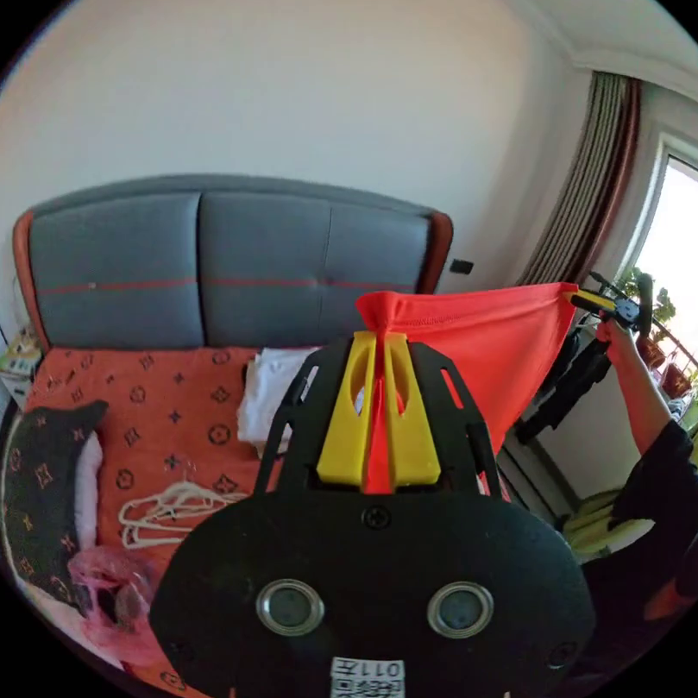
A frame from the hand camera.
the spot at (235, 468) z-depth: 21.4in
camera range to the spot at (511, 275): 48.1in
the spot at (549, 271) distance from lens: 38.8in
the spot at (409, 120) distance from viewpoint: 24.1in
